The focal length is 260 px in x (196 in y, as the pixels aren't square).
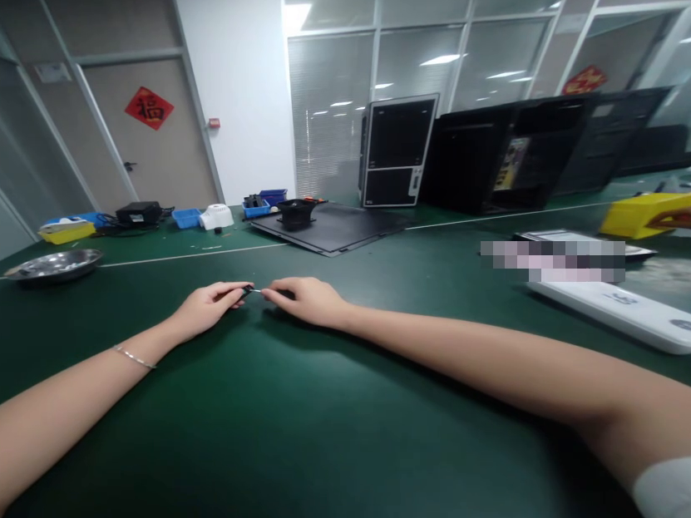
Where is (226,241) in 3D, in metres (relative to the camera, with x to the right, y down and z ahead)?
(-0.334, -0.065, 0.687)

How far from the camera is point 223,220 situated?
0.797m

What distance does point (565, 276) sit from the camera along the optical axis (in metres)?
0.587

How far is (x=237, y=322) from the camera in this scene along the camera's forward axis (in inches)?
13.87

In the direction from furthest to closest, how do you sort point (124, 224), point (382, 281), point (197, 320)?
point (124, 224) > point (382, 281) > point (197, 320)

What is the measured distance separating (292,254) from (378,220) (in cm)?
35.2

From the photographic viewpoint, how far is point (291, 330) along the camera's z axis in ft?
1.143

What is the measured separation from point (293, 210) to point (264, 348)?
569 millimetres

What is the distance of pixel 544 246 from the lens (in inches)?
24.03

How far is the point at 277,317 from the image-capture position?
14.74 inches

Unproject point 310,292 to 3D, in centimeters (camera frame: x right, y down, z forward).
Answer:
(-4.7, 5.9, 35.2)

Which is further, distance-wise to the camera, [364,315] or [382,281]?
[382,281]

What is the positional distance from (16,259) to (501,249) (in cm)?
130.4

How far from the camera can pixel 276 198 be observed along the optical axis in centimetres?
101.6

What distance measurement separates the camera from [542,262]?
0.611 m

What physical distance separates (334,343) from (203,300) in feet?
0.607

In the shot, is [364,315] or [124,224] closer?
[364,315]

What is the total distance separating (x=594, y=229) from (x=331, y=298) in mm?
701

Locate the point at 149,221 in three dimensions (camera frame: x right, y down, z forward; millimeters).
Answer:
(-745, -194, 843)

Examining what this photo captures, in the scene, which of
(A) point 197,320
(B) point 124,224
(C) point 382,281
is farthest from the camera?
(B) point 124,224

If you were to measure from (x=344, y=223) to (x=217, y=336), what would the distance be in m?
0.587

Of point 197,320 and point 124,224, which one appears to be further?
point 124,224

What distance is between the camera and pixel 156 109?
2.089 metres
